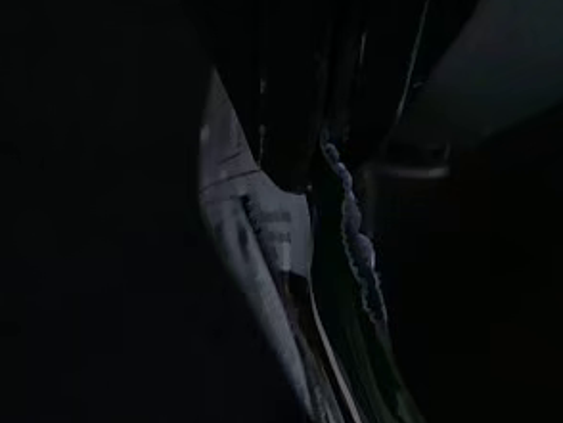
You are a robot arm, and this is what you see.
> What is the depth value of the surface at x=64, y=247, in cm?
64.2 cm
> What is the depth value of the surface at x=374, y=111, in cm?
8.8 cm
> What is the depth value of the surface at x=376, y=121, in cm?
9.0 cm
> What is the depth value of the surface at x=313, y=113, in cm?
8.7 cm
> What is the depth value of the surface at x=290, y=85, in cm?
8.3 cm
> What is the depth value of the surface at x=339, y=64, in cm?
8.1 cm
